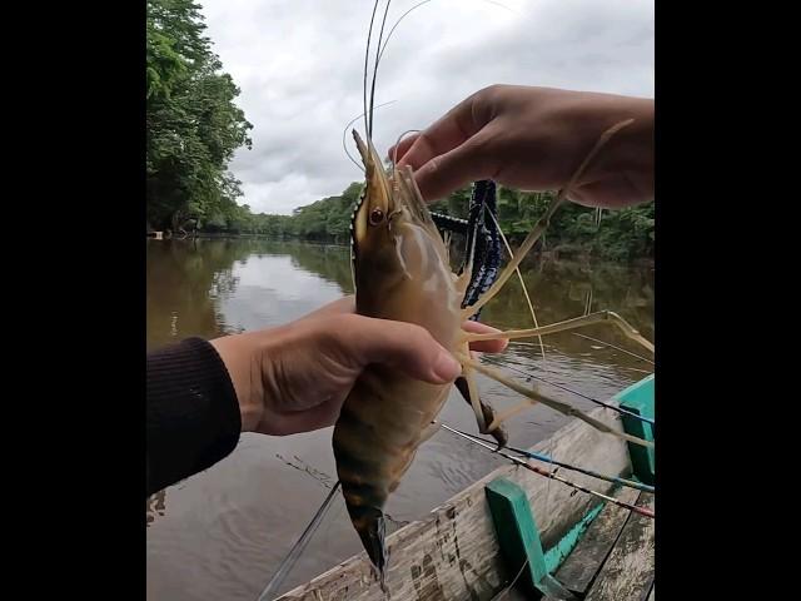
required jaw opening for the prawn body = 0.068 meters
the wooden plank at (517, 532) breadth = 0.061 meters
the wooden plank at (517, 532) depth = 1.167 meters
